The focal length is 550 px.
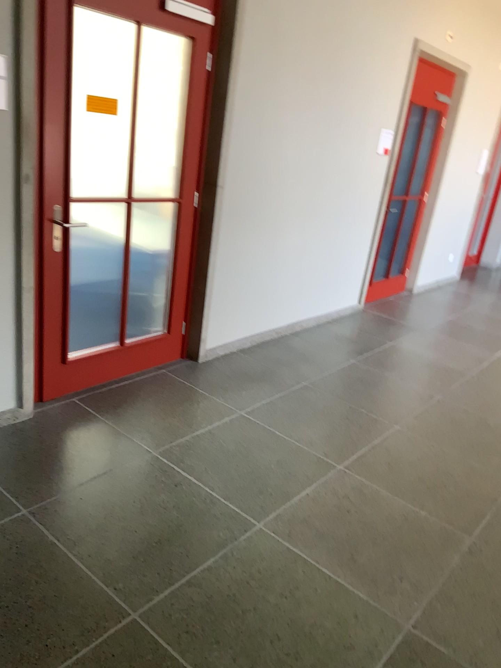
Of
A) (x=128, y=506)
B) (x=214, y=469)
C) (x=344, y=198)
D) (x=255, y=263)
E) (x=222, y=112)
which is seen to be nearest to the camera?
(x=128, y=506)

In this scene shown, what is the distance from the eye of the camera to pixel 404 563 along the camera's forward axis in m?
2.25

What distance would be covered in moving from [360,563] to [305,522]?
30 centimetres

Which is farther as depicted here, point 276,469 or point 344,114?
point 344,114

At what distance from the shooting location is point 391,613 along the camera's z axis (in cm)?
201

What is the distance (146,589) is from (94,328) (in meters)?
1.60

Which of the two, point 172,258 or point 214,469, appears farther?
point 172,258

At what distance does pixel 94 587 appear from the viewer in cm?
192

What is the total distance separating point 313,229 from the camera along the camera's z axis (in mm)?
4531

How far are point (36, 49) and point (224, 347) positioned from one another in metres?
2.29

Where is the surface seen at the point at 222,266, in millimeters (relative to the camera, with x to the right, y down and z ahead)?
(-191, -417, 3814)

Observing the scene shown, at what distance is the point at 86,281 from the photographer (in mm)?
2998

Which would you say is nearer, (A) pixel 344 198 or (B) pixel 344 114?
(B) pixel 344 114

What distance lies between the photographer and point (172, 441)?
113 inches

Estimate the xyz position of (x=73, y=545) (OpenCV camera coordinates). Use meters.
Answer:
(-0.67, 0.83, 2.09)

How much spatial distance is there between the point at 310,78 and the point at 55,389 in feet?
8.86

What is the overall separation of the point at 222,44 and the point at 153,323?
171cm

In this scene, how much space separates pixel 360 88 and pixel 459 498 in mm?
3138

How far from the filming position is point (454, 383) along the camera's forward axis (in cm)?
412

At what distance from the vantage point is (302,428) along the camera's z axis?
3.19 meters

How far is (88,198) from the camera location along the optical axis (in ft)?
9.30

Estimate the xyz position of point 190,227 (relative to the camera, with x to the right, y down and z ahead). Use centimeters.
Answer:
(-38, -63, 352)

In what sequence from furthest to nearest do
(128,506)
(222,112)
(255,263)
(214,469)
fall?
(255,263) → (222,112) → (214,469) → (128,506)
